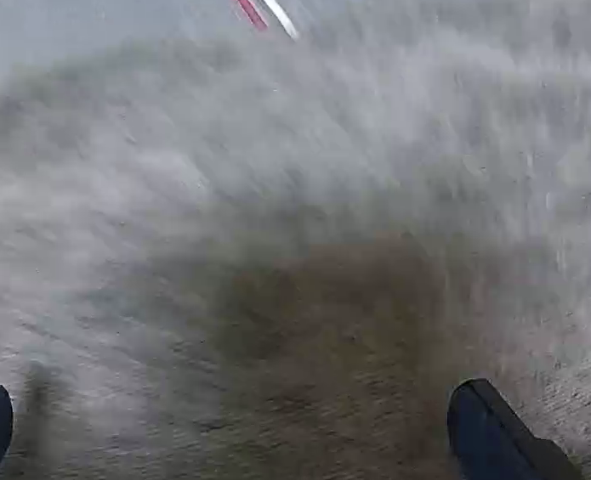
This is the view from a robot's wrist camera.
The camera is separated from point [359, 450] by 11.9cm.
Looking at point [287, 211] and point [272, 70], the camera sits closer to point [287, 211].
Along the camera's viewing axis, point [555, 310] is 14.0cm out.
The camera is separated from point [371, 158] by 16.4cm.
